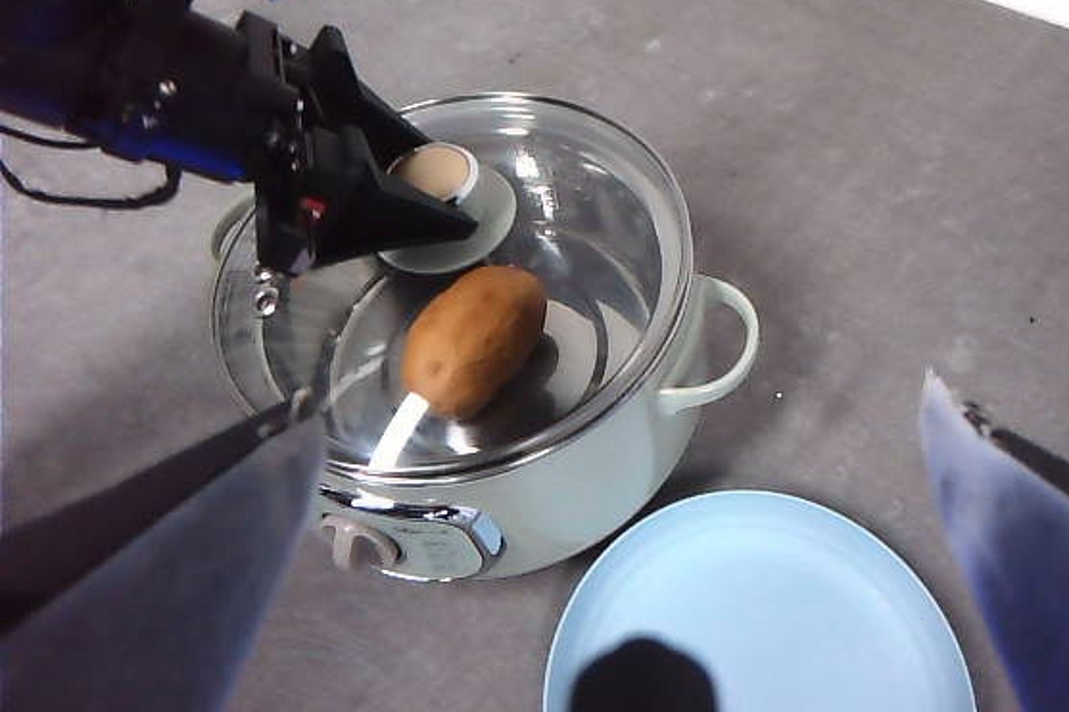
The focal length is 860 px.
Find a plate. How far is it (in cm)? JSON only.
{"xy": [768, 618], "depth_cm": 44.6}
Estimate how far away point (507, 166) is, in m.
0.506
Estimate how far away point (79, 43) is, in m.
0.302
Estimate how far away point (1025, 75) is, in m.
0.683
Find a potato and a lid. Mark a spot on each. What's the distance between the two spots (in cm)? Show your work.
Potato: pixel (471, 338), depth ≈ 45.3 cm
Lid: pixel (597, 233), depth ≈ 51.1 cm
Difference across the image ≈ 8.5 cm
Depth difference = 51.1 - 45.3 = 5.8 cm
Total distance = √(difference across the image² + depth difference²) = √(8.5² + 5.8²) = 10.3 cm
